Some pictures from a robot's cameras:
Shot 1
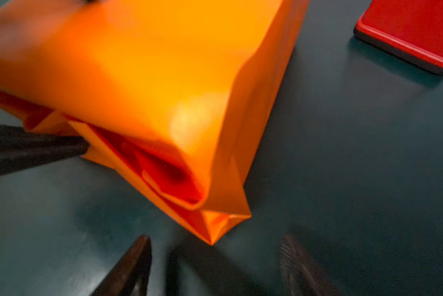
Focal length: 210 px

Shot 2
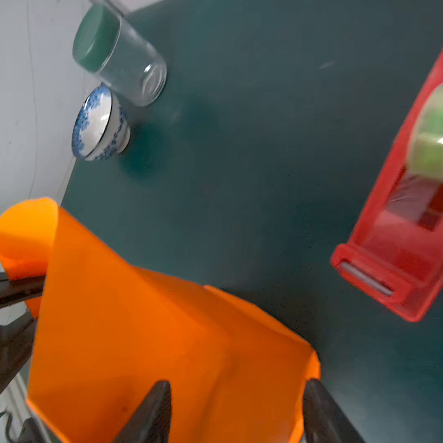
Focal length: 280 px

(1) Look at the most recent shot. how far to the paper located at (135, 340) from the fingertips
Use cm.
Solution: 4cm
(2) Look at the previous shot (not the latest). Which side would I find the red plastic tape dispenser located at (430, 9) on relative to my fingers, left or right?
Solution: right
